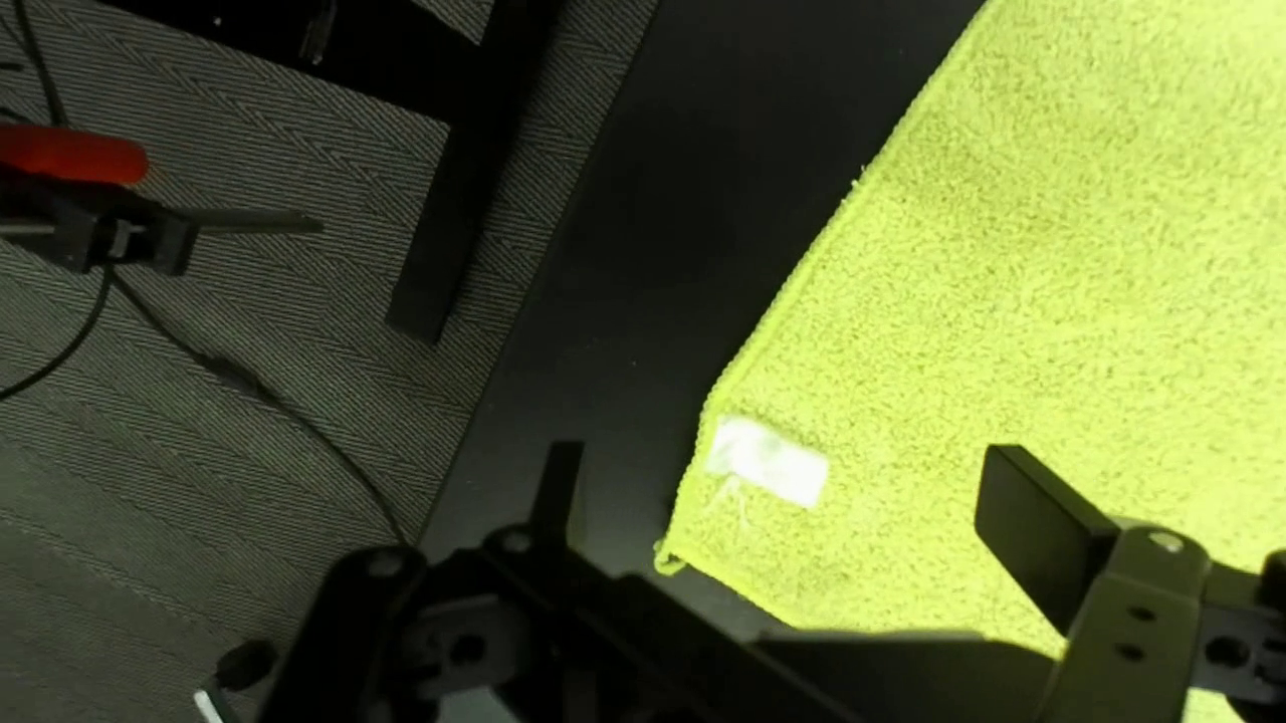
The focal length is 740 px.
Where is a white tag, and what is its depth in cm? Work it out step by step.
Pixel: (769, 462)
Opposite edges: (713, 438), (825, 481)
Apparent span = sqrt((825 - 713)^2 + (481 - 438)^2) = 120 px
Real span: about 3.8 cm
Depth = focal length * real span / apparent span = 740 * 3.8 / 120 = 23.4 cm
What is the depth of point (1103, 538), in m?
0.12
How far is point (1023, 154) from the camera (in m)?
0.21
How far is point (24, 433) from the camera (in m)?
1.16
